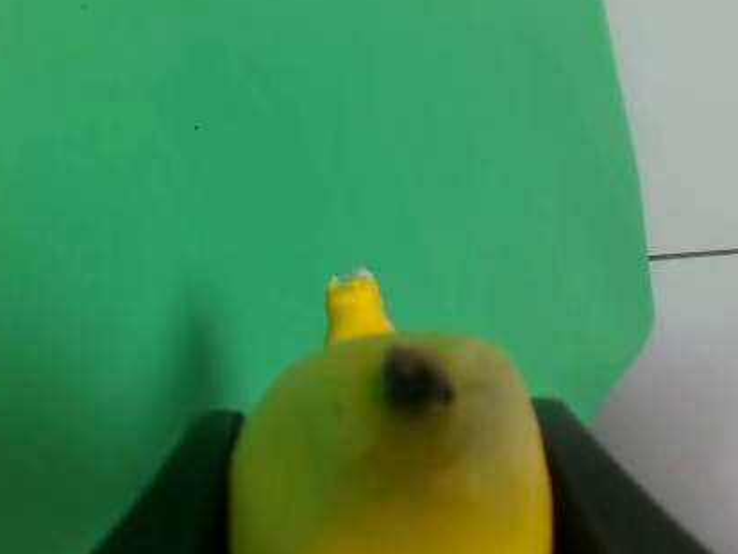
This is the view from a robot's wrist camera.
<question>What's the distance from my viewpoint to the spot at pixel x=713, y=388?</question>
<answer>55.2 cm</answer>
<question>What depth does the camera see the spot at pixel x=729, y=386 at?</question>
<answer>55.1 cm</answer>
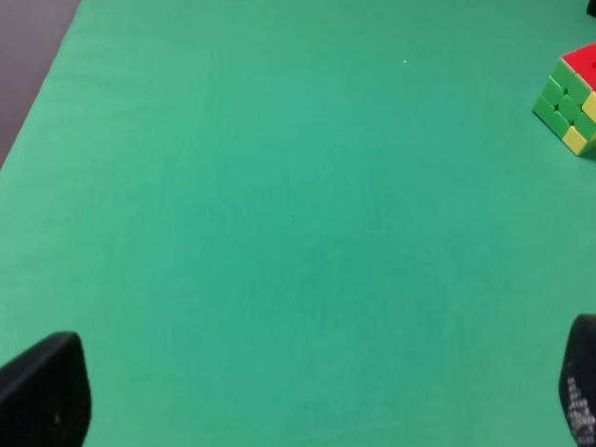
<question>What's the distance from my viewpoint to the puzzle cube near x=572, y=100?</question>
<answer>44.2 cm</answer>
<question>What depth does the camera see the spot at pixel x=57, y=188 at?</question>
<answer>42.8 cm</answer>
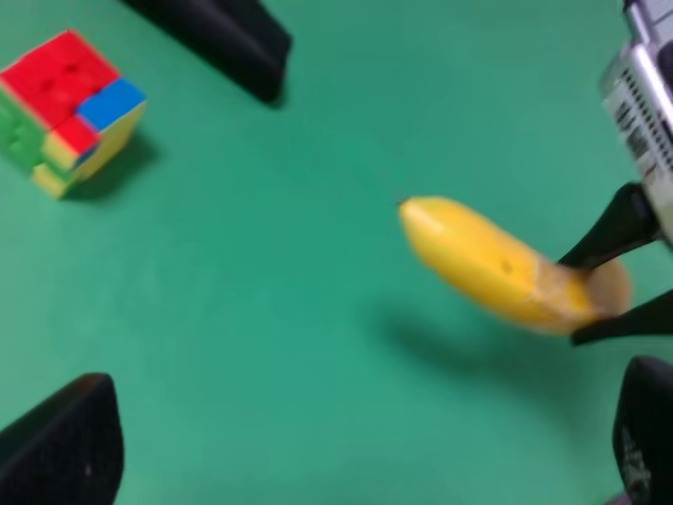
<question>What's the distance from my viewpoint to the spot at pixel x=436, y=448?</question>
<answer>37.3 cm</answer>
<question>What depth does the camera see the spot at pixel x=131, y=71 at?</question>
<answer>38.7 cm</answer>
